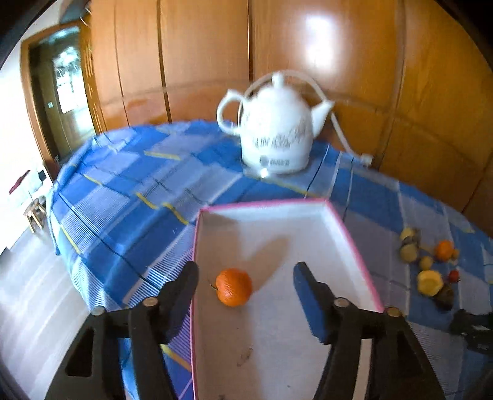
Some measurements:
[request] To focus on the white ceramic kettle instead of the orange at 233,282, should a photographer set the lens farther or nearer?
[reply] farther
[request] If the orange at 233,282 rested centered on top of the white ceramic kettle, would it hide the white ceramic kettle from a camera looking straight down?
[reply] no
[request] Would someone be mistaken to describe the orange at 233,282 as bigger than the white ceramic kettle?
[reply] yes
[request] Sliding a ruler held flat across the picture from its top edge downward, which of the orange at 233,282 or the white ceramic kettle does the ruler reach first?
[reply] the white ceramic kettle
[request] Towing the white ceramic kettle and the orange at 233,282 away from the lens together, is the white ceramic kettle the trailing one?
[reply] no
